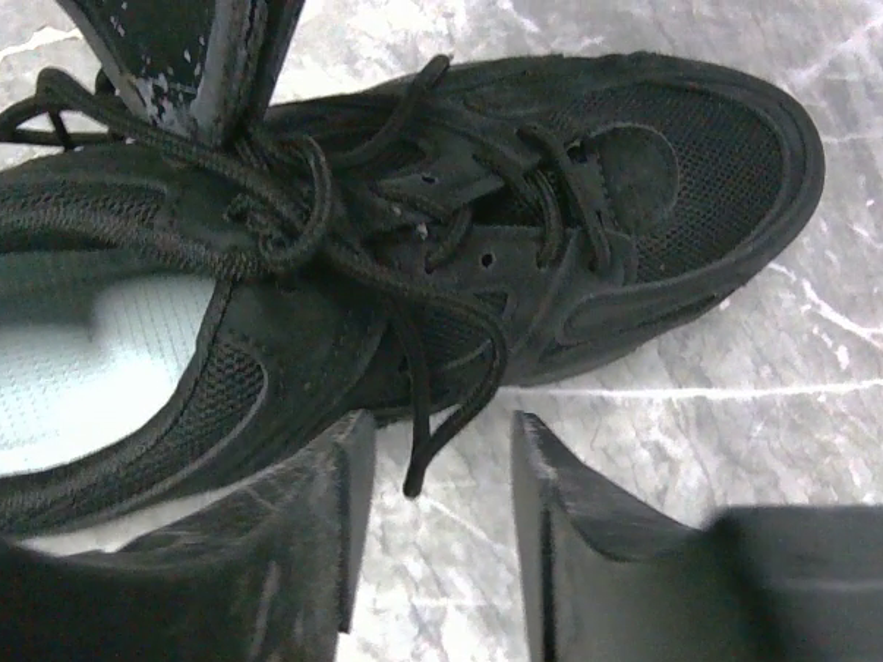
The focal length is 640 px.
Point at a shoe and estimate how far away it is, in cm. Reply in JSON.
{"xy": [78, 380], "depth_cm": 15.3}
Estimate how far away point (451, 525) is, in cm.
22.2
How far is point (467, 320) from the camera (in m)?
0.14
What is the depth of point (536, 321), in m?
0.15
